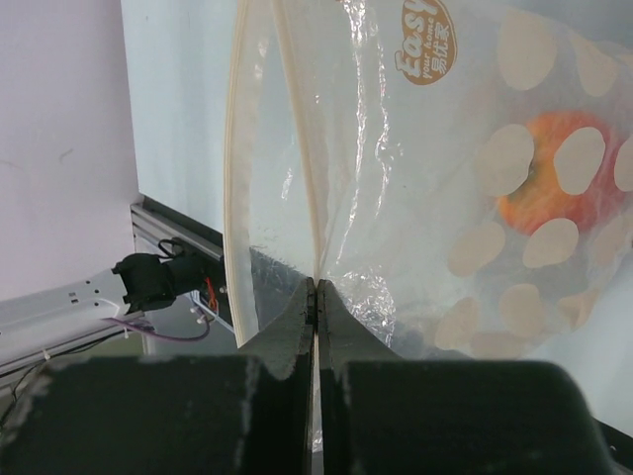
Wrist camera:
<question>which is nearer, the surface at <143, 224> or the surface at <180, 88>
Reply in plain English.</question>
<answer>That's the surface at <180, 88>.</answer>
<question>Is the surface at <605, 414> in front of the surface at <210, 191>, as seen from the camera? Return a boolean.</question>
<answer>true</answer>
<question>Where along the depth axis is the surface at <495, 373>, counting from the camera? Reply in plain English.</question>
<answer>The camera is 0.034 metres from the surface at <495, 373>.</answer>
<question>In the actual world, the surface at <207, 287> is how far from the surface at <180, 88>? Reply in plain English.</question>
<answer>Roughly 0.337 metres in a straight line.</answer>
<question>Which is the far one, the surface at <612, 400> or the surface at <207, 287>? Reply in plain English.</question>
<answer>That's the surface at <207, 287>.</answer>
